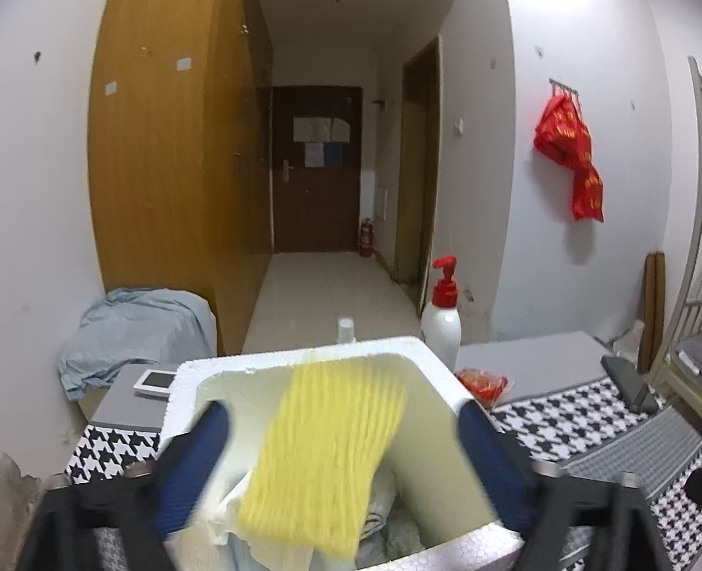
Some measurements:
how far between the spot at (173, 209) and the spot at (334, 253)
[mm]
~2816 mm
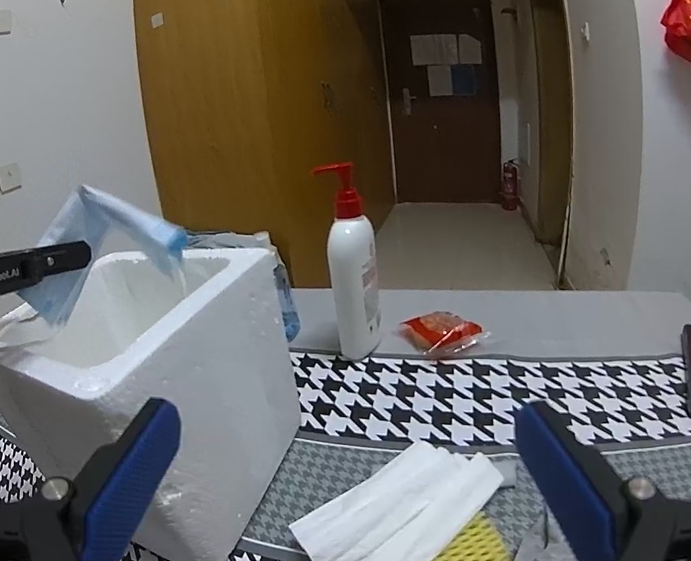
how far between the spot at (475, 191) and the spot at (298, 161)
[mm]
~2542 mm
